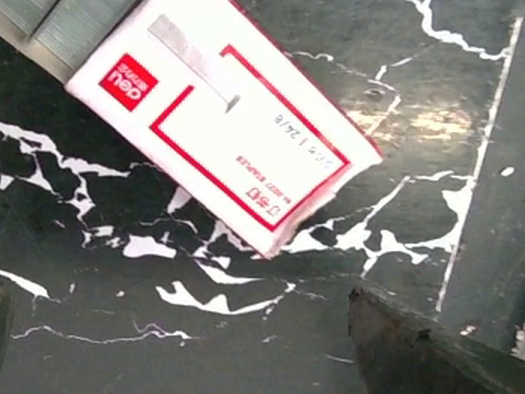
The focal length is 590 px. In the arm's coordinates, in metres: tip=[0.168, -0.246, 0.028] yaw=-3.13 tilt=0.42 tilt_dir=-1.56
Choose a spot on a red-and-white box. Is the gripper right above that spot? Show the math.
Red-and-white box: pixel (187, 78)
Going straight down, the gripper lands at: (177, 258)
Error right in the picture ≈ 0.002 m
Error up in the picture ≈ 0.054 m
Picture right, in the arm's axes = (cos(yaw), sin(yaw)) = (cos(-3.13), sin(-3.13)) = (-1.000, -0.012)
Picture up, in the arm's axes = (-sin(yaw), cos(yaw)) = (0.012, -1.000)
Move = error right * picture right + error up * picture up = 0.002 * (-1.000, -0.012) + 0.054 * (0.012, -1.000) = (-0.001, -0.054) m
New position = tip + move = (0.168, -0.246) + (-0.001, -0.054) = (0.167, -0.300) m
Length of the move = sqrt((-0.001)^2 + (-0.054)^2) = 0.054 m
Lined up (within 0.02 m)? 0.054 >= 0.02, so no
